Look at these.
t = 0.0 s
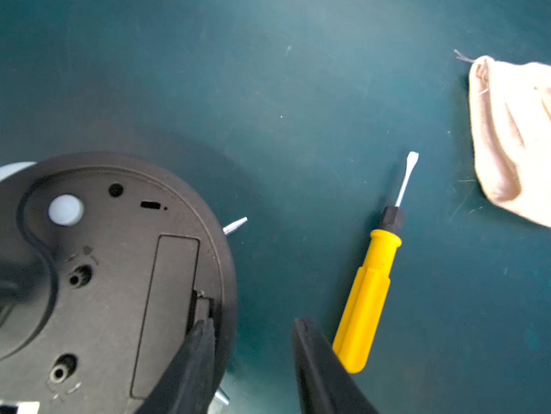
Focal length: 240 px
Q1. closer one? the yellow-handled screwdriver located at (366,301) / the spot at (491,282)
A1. yellow-handled screwdriver located at (366,301)

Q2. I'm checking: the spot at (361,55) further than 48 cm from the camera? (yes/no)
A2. no

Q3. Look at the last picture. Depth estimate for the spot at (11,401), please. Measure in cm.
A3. 7.8

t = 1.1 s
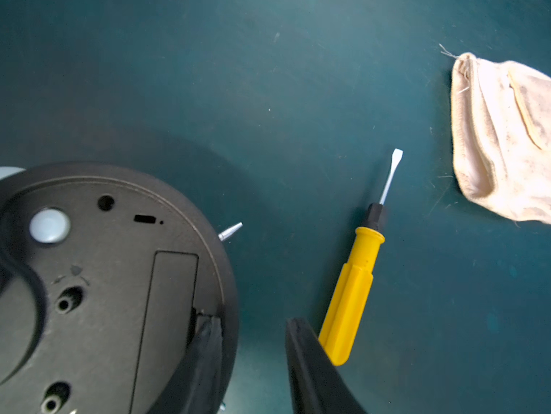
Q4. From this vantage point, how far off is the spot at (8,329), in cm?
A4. 7.6

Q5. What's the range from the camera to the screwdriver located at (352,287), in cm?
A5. 16.6

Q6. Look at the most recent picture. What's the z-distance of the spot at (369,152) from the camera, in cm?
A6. 20.7

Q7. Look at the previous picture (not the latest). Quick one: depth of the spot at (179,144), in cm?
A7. 16.7

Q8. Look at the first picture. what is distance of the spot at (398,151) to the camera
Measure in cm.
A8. 21.3

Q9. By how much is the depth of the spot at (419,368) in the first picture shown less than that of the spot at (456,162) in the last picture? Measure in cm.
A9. 5.2

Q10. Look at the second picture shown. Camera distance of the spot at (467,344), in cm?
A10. 20.8

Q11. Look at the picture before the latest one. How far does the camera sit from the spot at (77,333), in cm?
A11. 8.6

